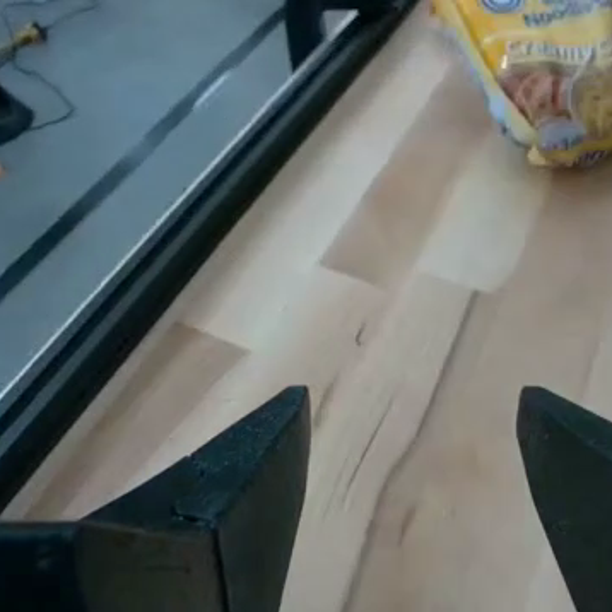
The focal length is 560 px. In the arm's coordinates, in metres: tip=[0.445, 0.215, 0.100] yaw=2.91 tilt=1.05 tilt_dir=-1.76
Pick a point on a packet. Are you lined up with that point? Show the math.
Packet: pixel (597, 74)
Spot straight below the gripper: (422, 559)
Error right in the image: about 0.101 m
Error up in the image: about 0.208 m
Image right, in the arm's axes = (cos(yaw), sin(yaw)) = (cos(2.91), sin(2.91)) = (-0.973, 0.230)
Image up, in the arm's axes = (-sin(yaw), cos(yaw)) = (-0.230, -0.973)
Move = error right * image right + error up * image up = 0.101 * (-0.973, 0.230) + 0.208 * (-0.230, -0.973) = (-0.146, -0.179) m
Goal = tip + move = (0.445, 0.215) + (-0.146, -0.179) = (0.299, 0.036) m
Length of the move = sqrt((-0.146)^2 + (-0.179)^2) = 0.231 m
Lined up (within 0.02 m)? 0.231 >= 0.02, so no
